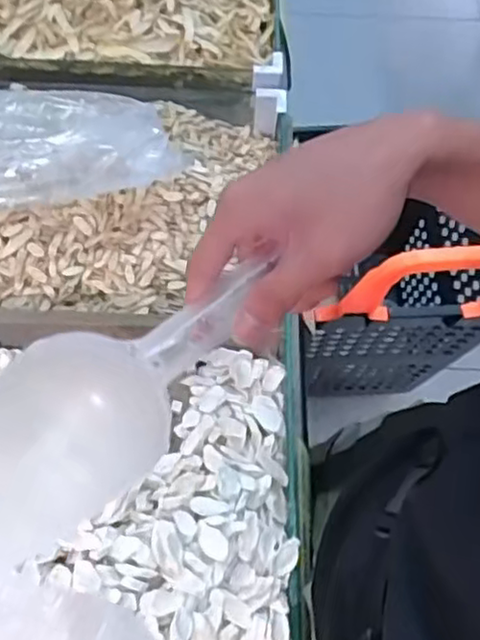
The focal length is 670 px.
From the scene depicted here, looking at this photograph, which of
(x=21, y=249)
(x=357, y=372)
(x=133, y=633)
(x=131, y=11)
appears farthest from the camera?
(x=357, y=372)

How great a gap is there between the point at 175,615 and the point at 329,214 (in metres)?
0.412

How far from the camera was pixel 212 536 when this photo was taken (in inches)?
24.42

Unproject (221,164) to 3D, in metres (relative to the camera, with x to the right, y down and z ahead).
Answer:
(-0.025, -0.205, 0.874)

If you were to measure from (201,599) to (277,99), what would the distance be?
0.625 m

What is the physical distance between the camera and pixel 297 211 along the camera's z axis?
1.075 feet

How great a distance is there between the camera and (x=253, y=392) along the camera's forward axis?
71.4cm

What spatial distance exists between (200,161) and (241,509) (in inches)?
17.08

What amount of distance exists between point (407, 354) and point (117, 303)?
0.730 m

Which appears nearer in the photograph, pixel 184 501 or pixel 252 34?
pixel 184 501

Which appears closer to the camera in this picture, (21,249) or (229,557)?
(229,557)

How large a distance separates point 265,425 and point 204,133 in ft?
1.428

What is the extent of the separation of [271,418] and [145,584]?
7.94 inches

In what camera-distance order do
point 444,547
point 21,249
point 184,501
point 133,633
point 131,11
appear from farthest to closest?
point 131,11
point 21,249
point 184,501
point 133,633
point 444,547

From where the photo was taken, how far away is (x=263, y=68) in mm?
928

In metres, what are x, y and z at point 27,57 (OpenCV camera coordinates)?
(-0.304, -0.376, 0.926)

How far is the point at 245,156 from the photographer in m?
0.897

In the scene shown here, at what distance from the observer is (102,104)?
69.1 centimetres

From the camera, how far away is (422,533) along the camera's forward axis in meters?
0.410

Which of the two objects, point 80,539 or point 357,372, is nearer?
point 80,539

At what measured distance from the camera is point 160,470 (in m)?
0.670

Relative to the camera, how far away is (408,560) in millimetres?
420

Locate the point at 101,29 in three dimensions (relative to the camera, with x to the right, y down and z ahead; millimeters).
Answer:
(-194, -407, 909)
